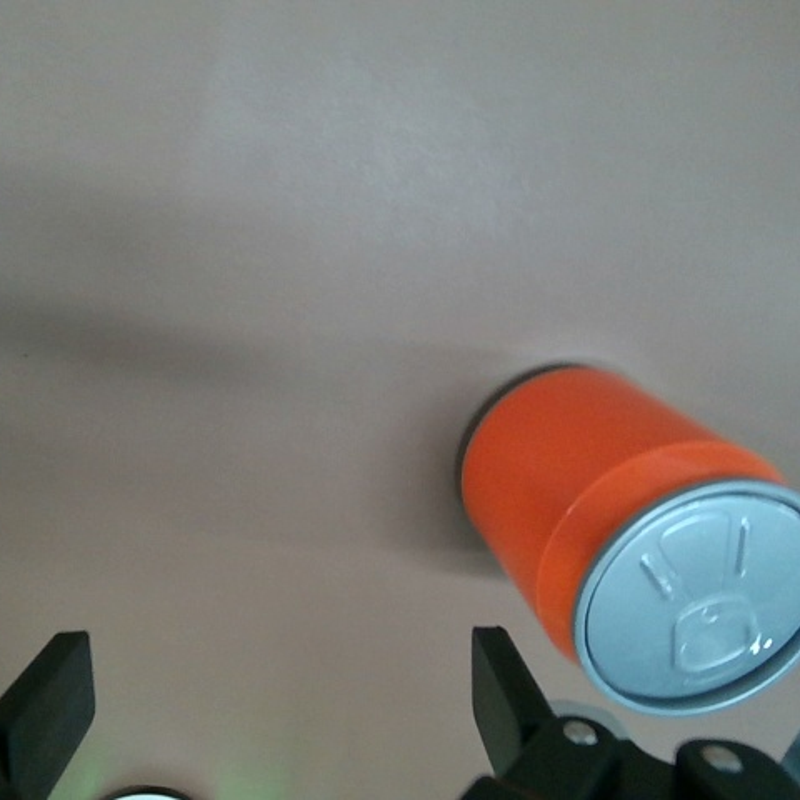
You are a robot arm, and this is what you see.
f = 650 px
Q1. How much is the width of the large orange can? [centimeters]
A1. about 15.8 centimetres

